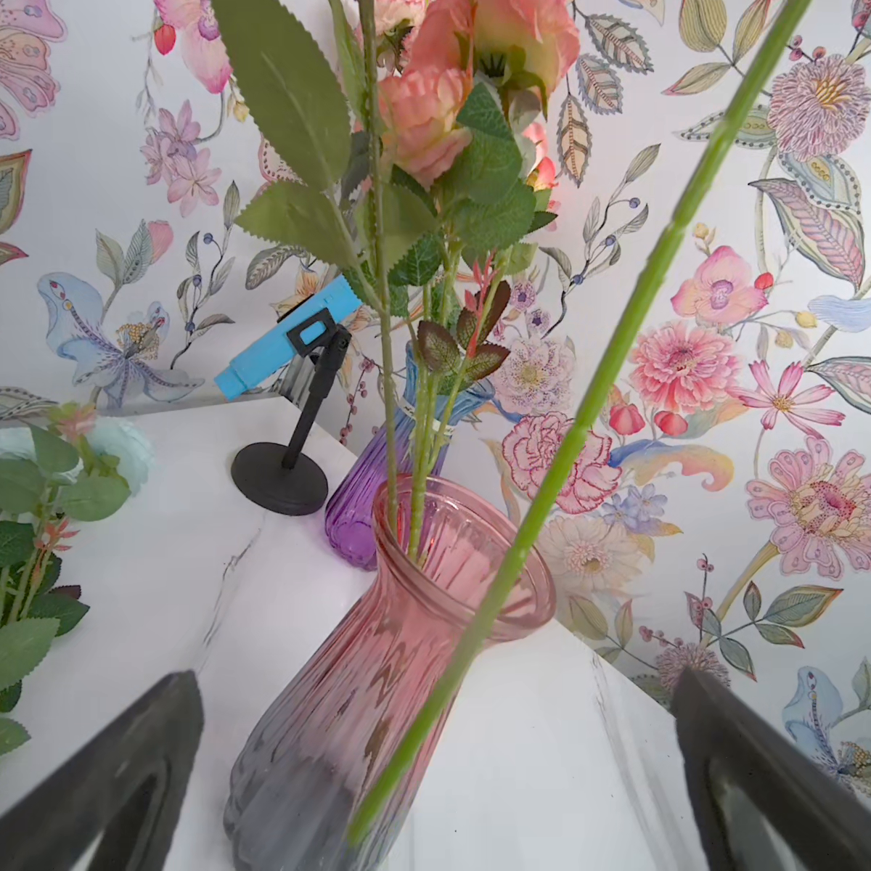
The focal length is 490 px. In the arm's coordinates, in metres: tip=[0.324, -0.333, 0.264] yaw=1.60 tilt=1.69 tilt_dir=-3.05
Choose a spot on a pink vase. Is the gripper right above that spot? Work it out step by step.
Pink vase: at (326, 736)
Where the gripper would land: below the picture
Gap right in the picture ~ 0.014 m
Gap up in the picture ~ 0.110 m
Picture right, in the arm's axes = (cos(yaw), sin(yaw)) = (cos(1.60), sin(1.60)) = (-0.029, 1.000)
Picture up, in the arm's axes = (-sin(yaw), cos(yaw)) = (-1.000, -0.029)
Move = gap right * picture right + gap up * picture up = 0.014 * (-0.029, 1.000) + 0.110 * (-1.000, -0.029) = (-0.110, 0.011) m
New position = tip + move = (0.324, -0.333) + (-0.110, 0.011) = (0.214, -0.322) m
Distance to move = sqrt((-0.110)**2 + 0.011**2) = 0.111 m
Lined up (within 0.02 m)? 0.111 >= 0.02, so no
